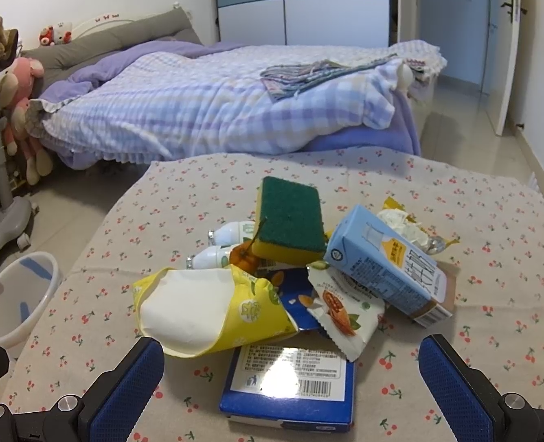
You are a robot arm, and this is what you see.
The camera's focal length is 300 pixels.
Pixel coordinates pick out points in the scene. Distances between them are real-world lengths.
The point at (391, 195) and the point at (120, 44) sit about 2.055 m from each other.
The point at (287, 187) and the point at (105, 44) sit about 2.000 m from each other.
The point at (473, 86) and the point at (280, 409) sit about 4.187 m from each other.
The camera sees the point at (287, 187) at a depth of 0.302 m.
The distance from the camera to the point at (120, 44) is 1.615 m.
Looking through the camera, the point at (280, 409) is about 0.173 m away.
